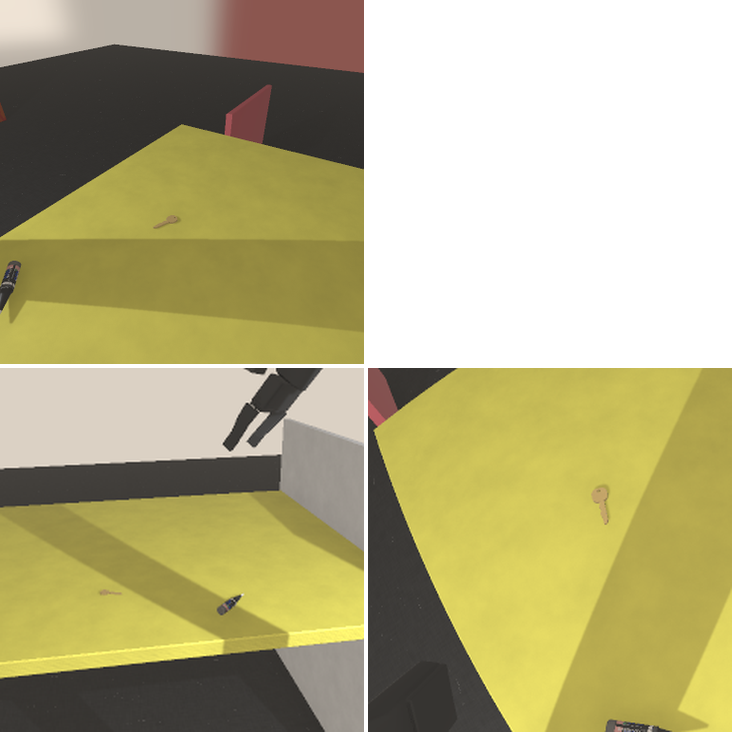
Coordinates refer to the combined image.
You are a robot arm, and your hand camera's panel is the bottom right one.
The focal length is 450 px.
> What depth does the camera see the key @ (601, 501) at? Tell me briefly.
Roughly 19.9 inches.
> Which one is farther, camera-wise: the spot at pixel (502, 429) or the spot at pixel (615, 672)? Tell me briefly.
The more distant is the spot at pixel (502, 429).
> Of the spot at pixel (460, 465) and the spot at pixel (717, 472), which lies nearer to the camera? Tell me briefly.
Pretty sure it's the spot at pixel (717, 472).
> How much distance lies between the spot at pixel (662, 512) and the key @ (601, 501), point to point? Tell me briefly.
About 2.8 inches apart.
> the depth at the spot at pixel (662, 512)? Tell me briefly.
About 18.7 inches from the camera.
